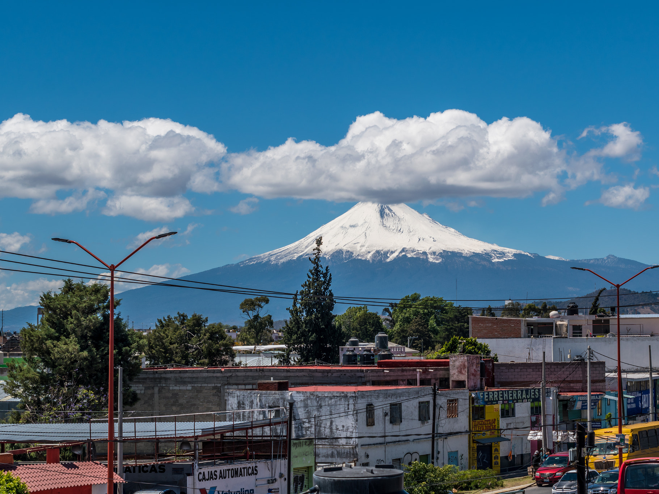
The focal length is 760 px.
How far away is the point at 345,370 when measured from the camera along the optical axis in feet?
192

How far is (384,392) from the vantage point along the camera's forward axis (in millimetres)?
45942

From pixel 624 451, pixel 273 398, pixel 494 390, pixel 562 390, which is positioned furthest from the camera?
pixel 562 390

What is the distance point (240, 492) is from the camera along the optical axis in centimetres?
3731

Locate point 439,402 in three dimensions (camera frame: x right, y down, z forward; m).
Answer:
(7.30, 10.32, 50.11)

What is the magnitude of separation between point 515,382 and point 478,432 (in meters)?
13.1

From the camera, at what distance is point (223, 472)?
121 ft

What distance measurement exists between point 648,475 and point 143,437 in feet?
71.4

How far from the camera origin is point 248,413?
151 feet

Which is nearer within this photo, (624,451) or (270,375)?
(624,451)

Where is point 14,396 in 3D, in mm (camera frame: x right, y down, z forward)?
(-22192, 10545, 53794)

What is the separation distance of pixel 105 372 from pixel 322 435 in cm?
1831

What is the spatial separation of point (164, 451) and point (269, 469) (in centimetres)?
937

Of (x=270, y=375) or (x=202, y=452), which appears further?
(x=270, y=375)

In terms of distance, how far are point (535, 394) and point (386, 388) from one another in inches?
672

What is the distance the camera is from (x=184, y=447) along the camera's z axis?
36.6m

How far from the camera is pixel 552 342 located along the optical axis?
77310 mm

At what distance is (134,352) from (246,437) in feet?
66.0

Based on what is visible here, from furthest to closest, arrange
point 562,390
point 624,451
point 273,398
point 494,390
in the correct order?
1. point 562,390
2. point 494,390
3. point 273,398
4. point 624,451

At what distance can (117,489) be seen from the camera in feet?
108

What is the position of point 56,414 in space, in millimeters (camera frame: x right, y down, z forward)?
(-18459, 11342, 51563)

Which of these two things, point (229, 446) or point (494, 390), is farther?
point (494, 390)

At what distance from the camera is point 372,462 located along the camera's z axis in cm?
4496
